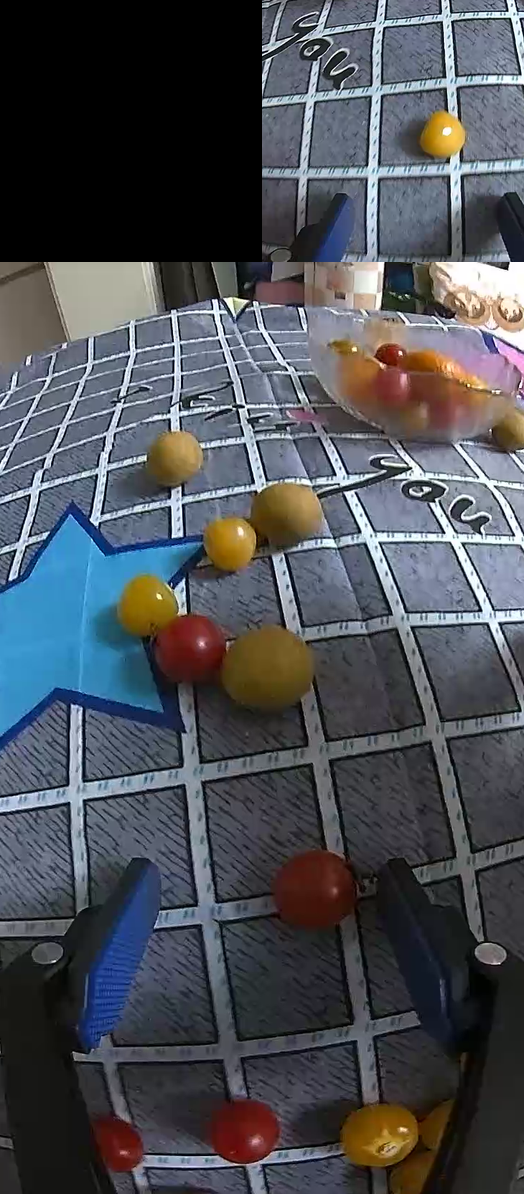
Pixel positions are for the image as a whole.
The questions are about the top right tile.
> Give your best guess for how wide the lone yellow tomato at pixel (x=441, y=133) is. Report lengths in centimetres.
2.0 cm
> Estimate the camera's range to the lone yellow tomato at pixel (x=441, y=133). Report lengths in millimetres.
123 mm
